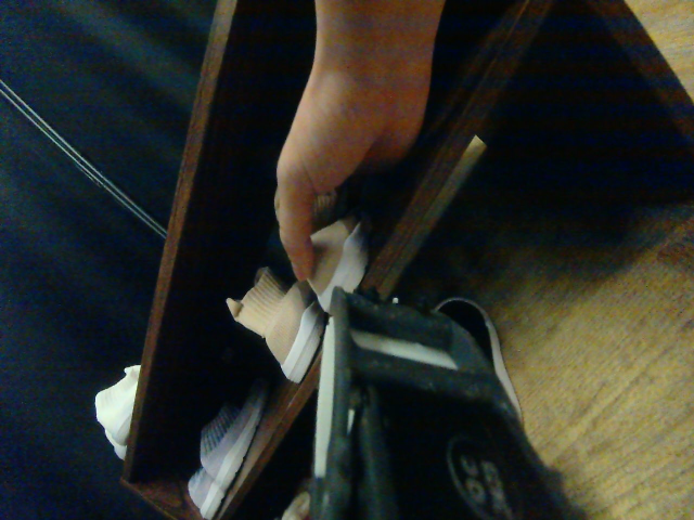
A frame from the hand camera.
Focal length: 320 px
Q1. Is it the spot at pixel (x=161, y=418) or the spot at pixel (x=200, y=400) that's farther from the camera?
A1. The spot at pixel (x=200, y=400).

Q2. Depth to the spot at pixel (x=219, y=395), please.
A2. 15.4 inches.

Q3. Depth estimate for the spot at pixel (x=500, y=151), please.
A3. 14.0 inches.

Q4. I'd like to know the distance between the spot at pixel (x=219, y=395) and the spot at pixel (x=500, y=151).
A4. 16.6 inches.

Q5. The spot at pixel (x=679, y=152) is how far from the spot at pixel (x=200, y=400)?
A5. 17.9 inches.

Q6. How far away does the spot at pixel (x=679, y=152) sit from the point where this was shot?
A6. 6.1 inches.

